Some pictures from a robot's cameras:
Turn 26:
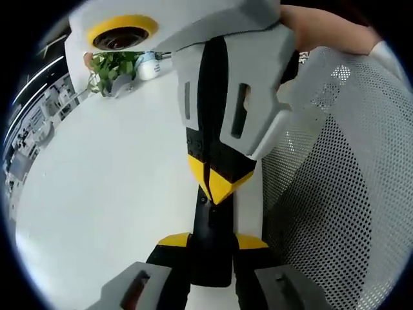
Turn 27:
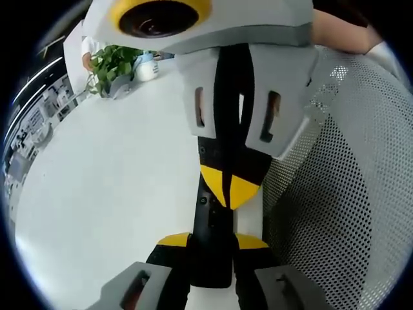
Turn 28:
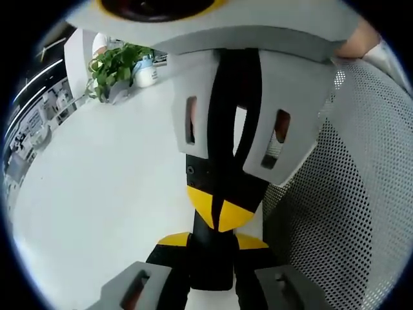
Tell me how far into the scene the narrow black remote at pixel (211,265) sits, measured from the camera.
84 mm

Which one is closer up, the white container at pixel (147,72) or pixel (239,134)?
Pixel (239,134)

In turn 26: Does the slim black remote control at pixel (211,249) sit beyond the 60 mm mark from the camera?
Yes

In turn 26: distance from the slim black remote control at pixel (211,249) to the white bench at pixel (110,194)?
158 mm

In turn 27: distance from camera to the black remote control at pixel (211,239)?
102 mm

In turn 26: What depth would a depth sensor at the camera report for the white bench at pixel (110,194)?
150 mm

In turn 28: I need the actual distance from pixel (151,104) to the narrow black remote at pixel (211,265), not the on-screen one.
399 mm

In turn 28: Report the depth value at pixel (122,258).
97 mm

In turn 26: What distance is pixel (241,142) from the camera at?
68 mm

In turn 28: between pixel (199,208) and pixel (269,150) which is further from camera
Pixel (199,208)

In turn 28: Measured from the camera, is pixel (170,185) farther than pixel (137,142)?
No

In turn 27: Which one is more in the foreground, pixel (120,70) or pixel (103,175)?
Pixel (103,175)

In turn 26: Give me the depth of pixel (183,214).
138 mm

